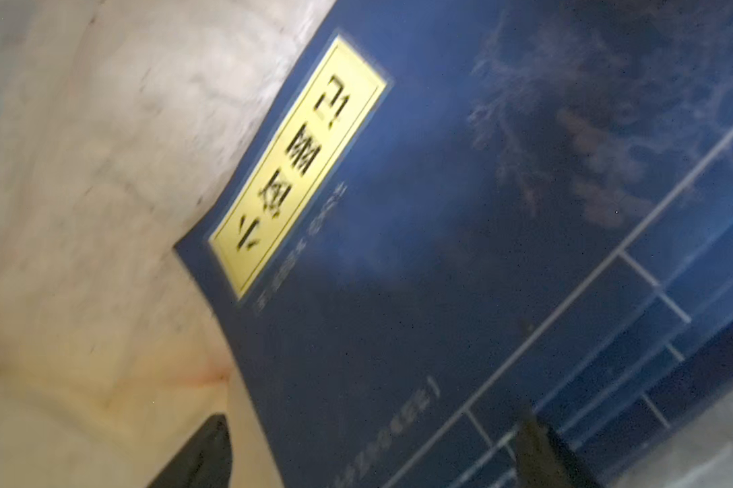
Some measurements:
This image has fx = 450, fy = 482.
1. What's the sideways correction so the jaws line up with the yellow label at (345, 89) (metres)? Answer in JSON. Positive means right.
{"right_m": -0.012}
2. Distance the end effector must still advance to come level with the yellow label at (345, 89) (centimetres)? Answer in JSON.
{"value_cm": 7.8}
